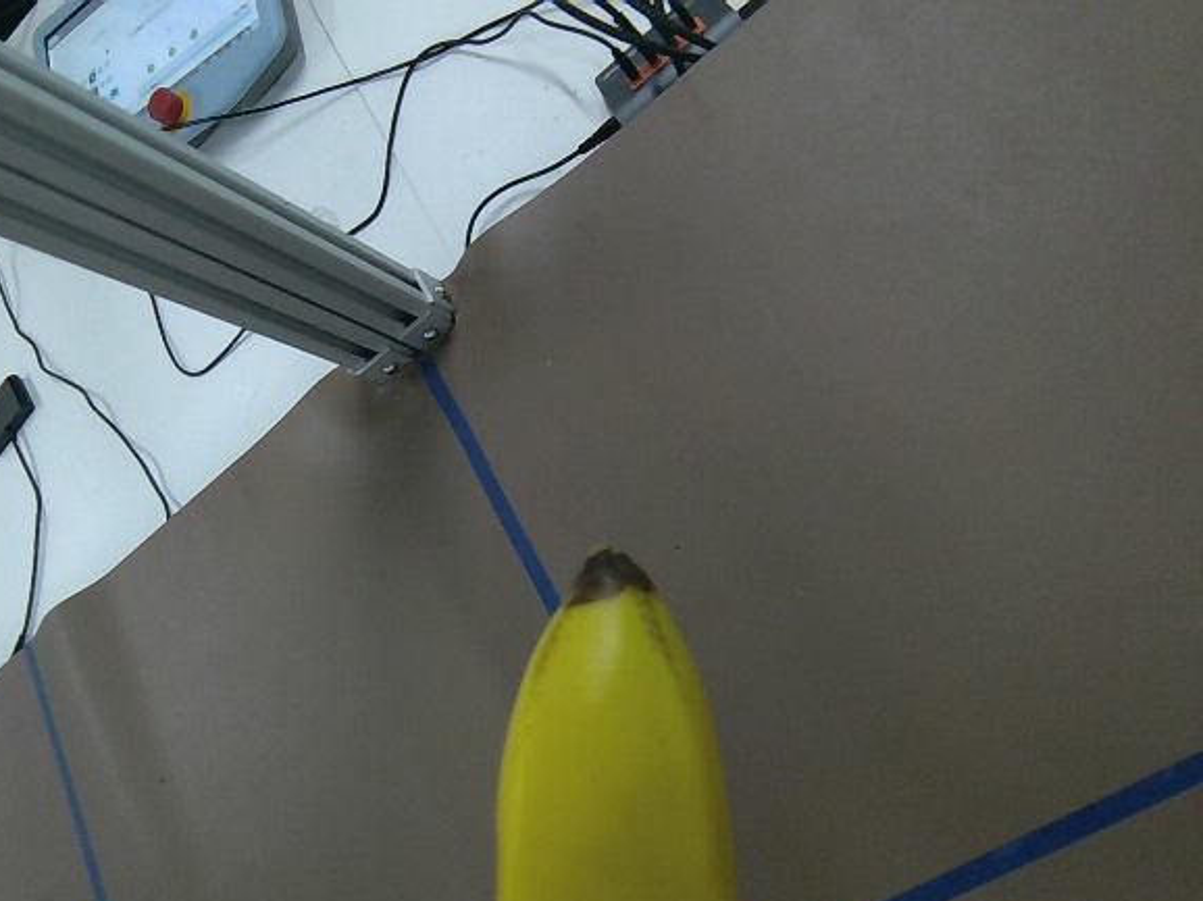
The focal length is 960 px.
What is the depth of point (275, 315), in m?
0.488
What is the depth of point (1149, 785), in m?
0.371
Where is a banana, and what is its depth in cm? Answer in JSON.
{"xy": [617, 862], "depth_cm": 12.8}
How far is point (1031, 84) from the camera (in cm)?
42.4
